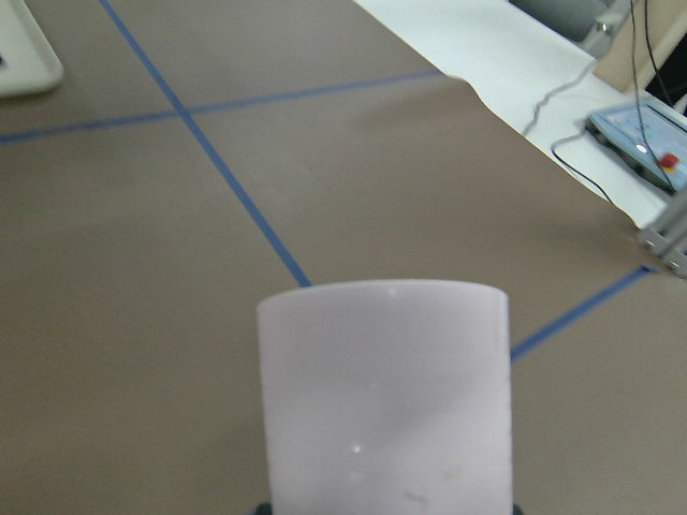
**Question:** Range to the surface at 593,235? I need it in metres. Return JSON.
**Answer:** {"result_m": 0.548}

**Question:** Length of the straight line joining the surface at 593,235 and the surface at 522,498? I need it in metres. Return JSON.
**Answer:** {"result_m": 0.324}

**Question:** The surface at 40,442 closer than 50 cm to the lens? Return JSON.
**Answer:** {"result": true}

